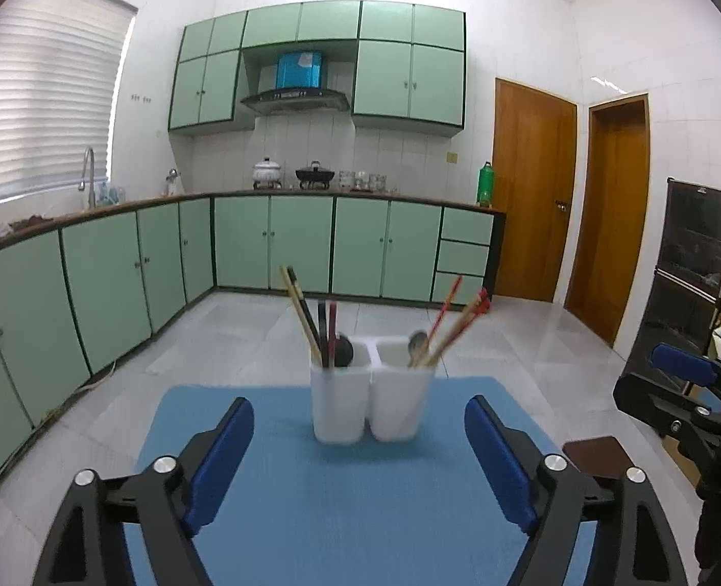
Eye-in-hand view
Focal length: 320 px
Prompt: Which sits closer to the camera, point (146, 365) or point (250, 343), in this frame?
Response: Point (146, 365)

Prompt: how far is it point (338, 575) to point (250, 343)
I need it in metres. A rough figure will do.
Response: 1.5 m

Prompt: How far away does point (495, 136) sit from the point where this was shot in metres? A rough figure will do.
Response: 2.3 m

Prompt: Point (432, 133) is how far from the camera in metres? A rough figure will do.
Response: 2.2 m

